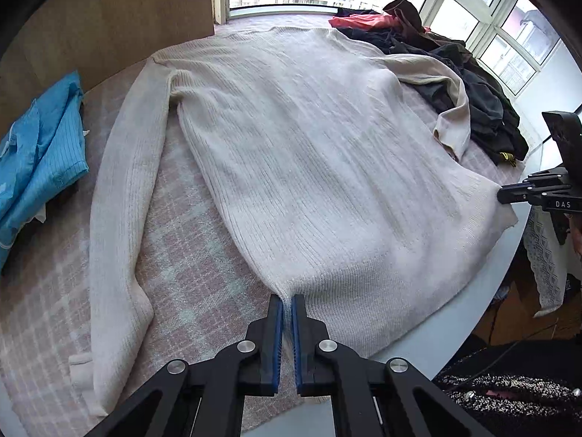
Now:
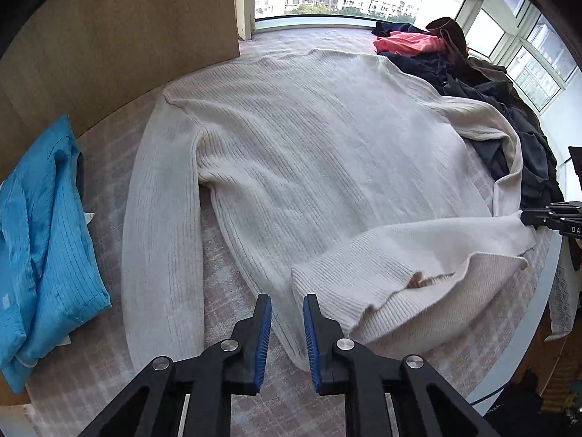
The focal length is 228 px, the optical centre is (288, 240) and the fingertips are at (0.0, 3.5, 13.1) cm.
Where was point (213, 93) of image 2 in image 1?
[188, 55]
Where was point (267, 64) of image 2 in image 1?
[234, 37]
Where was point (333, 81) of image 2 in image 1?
[285, 45]
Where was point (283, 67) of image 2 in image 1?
[246, 39]
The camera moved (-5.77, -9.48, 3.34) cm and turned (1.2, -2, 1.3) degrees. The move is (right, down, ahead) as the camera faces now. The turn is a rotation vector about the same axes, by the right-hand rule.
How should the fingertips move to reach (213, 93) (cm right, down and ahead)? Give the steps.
In image 1: (188, 55)
Lens distortion: too large to triangulate
Estimated depth: about 19.2 cm
Right of the camera: about -7.8 cm
Down from the camera: about -15.3 cm
From the fingertips = (right, down, depth) - fingertips = (-7.8, -15.3, 19.2) - (0.0, 3.5, 13.1) = (-7.8, -18.8, 6.1) cm
Would the fingertips close on that exact spot? no
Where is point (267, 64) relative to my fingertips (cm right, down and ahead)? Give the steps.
In image 1: (234, 37)
Lens distortion: too large to triangulate
Estimated depth: about 21.4 cm
Right of the camera: about -2.6 cm
Down from the camera: about -21.2 cm
From the fingertips = (right, down, depth) - fingertips = (-2.6, -21.2, 21.4) - (0.0, 3.5, 13.1) = (-2.6, -24.7, 8.3) cm
Would the fingertips close on that exact spot? no
